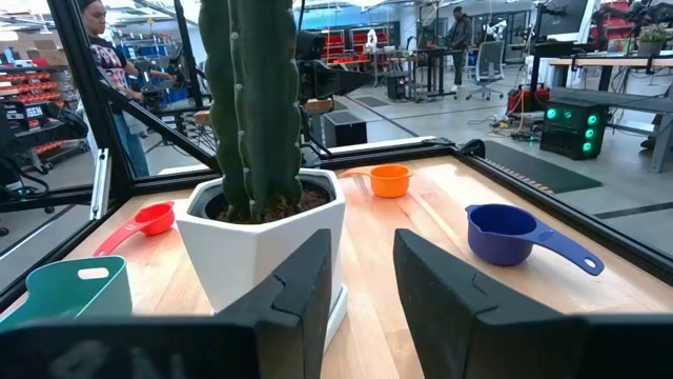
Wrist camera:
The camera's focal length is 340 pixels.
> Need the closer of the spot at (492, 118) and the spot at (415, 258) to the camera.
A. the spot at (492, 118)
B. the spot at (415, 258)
B
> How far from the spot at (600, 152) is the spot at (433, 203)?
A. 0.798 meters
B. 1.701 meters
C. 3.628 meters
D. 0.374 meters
C
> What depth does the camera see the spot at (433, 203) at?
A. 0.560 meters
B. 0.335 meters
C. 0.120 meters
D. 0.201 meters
A
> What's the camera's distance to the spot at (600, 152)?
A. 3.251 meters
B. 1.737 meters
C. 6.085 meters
A
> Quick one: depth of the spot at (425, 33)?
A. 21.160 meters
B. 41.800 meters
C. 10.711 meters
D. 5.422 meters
D
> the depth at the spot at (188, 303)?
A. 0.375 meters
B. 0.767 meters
A
